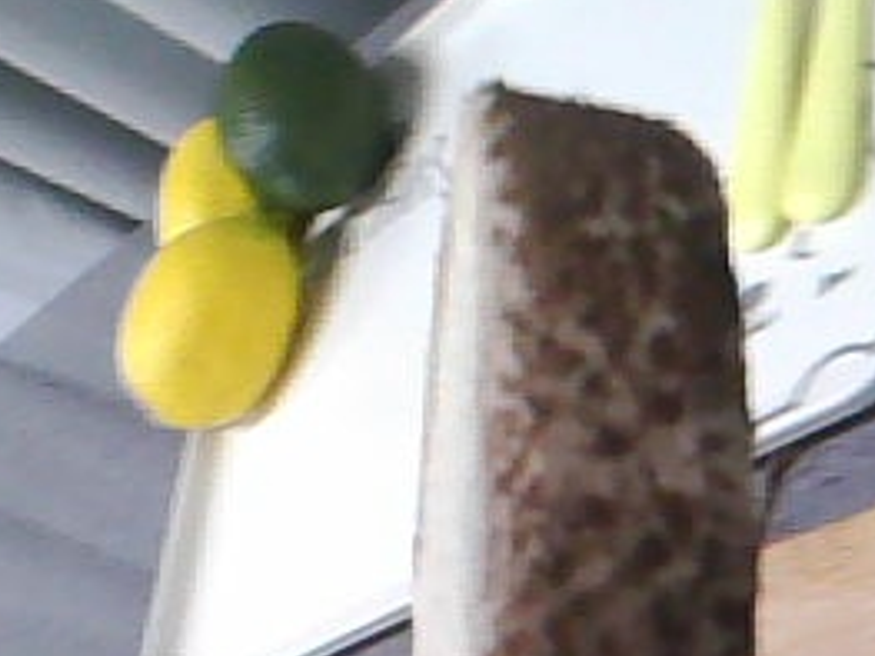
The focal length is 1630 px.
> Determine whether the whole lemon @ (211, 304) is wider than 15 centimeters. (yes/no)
no
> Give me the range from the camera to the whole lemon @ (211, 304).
0.605 meters
